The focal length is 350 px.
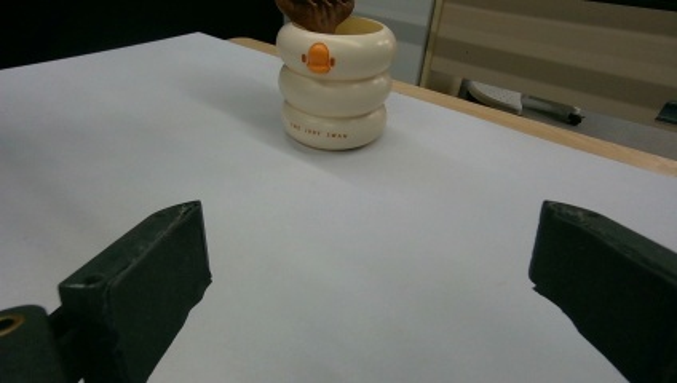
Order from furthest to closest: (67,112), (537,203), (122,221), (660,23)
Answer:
(660,23) → (67,112) → (537,203) → (122,221)

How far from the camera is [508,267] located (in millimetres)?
219

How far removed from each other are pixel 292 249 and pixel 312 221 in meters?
0.03

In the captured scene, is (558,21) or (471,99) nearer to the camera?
(558,21)

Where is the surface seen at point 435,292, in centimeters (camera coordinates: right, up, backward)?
(5.7, -5.9, -20.2)

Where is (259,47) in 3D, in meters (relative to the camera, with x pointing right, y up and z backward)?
(-0.141, 0.259, -0.622)

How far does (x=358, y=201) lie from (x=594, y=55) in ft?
4.14

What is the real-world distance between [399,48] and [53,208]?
1449 millimetres

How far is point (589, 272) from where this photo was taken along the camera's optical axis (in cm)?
7.5

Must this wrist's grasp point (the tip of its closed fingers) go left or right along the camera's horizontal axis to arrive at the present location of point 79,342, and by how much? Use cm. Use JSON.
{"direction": "left", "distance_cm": 5.2}

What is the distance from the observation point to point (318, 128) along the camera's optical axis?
11.79 inches

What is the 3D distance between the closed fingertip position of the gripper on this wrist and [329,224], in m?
0.13

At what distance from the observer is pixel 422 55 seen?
142.6 cm

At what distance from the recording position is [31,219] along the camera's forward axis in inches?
9.03

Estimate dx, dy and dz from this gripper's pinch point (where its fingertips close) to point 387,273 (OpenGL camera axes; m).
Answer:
(0.021, -0.044, -0.099)

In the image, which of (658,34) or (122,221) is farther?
(658,34)

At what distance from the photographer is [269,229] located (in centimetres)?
23.5

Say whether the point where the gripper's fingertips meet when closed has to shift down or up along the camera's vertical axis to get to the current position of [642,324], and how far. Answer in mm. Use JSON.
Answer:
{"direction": "down", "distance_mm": 19}

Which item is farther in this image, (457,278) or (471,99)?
(471,99)

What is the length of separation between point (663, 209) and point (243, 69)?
47.6 cm

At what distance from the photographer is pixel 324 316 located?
18.6 cm

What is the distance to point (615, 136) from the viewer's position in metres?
1.71

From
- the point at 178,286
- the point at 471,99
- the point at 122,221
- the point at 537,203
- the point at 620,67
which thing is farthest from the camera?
the point at 471,99

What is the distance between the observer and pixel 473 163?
31.6cm

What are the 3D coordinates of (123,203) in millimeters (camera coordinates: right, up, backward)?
(-153, -9, -247)

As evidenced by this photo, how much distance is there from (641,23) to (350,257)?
1.30 meters

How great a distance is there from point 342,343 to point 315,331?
1.5 cm
